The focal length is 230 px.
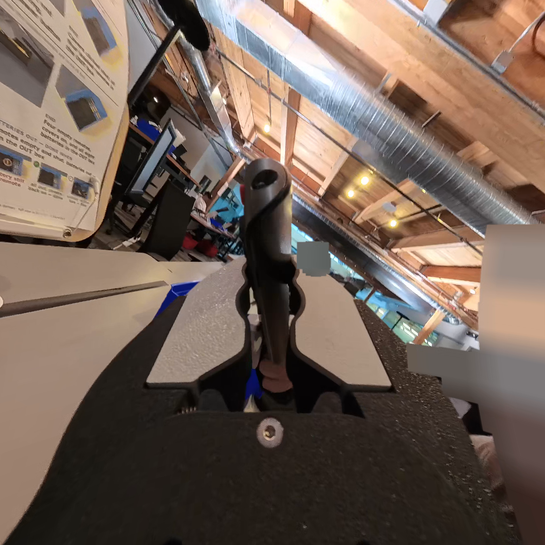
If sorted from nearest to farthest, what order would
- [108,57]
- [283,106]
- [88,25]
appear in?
[88,25]
[108,57]
[283,106]

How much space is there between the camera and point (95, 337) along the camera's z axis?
371 mm

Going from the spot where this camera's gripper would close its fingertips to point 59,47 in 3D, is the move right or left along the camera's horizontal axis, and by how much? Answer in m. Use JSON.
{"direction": "left", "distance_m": 0.226}

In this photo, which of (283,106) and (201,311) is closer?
(201,311)

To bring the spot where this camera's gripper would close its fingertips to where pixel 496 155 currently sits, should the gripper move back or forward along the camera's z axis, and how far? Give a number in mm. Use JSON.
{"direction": "forward", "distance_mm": 2053}

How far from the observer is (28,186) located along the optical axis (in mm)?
251

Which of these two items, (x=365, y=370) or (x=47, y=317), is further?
(x=47, y=317)

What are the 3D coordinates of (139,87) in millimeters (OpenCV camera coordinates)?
(-897, -1253, 1545)

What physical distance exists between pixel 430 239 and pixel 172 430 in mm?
5690

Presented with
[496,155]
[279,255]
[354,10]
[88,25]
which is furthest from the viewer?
[496,155]

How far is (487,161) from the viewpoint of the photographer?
2306 millimetres

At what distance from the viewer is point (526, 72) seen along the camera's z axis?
179.2cm

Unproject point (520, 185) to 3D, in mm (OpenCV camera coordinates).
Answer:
(2964, -1043, 2733)

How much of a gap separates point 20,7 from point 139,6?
5726 millimetres

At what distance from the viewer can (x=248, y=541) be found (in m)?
0.04

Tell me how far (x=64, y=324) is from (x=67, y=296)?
0.08 metres

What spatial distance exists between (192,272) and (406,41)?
2408 mm

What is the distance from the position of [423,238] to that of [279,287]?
231.31 inches

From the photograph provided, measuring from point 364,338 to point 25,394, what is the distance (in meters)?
0.36

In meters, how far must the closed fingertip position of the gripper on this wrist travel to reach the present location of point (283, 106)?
4.56

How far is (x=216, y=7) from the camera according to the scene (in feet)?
7.43

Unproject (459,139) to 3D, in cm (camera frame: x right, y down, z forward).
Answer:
(227.2, -161.5, 277.1)

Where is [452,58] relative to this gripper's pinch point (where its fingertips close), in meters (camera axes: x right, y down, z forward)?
(1.404, -1.661, 1.640)

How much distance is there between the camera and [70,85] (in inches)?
10.38

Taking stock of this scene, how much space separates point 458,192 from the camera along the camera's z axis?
227.8cm

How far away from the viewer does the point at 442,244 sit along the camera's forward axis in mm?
4163

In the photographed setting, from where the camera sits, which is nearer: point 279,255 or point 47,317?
point 279,255
